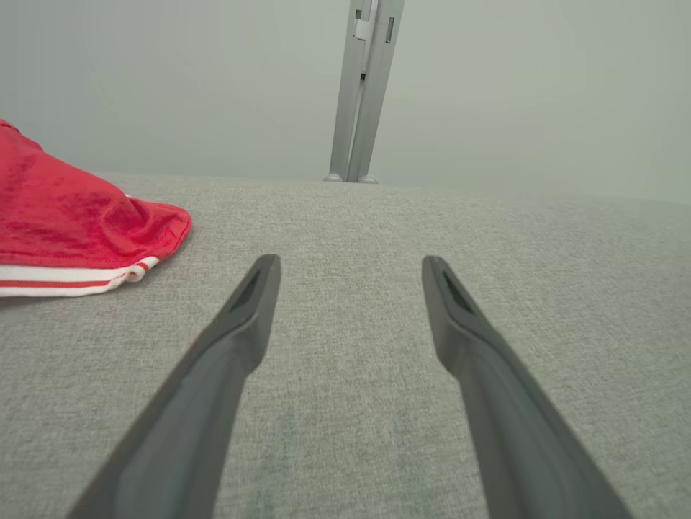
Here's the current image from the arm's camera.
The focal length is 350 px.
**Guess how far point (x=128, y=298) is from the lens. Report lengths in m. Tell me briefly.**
Point (x=128, y=298) is at a depth of 0.179 m.

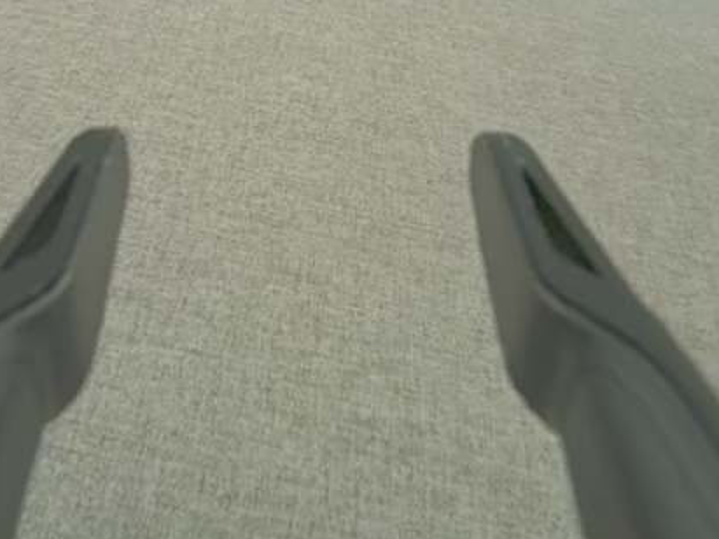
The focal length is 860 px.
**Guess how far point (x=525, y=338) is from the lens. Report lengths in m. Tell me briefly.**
Point (x=525, y=338) is at a depth of 0.087 m.

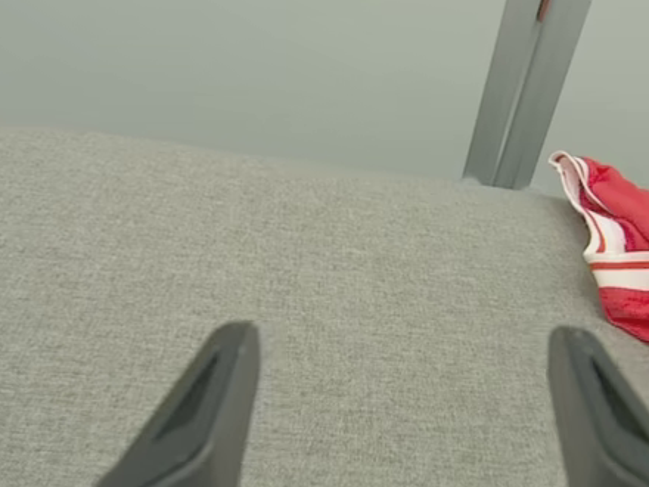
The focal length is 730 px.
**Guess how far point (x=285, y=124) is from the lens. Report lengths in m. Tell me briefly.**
Point (x=285, y=124) is at a depth of 0.736 m.

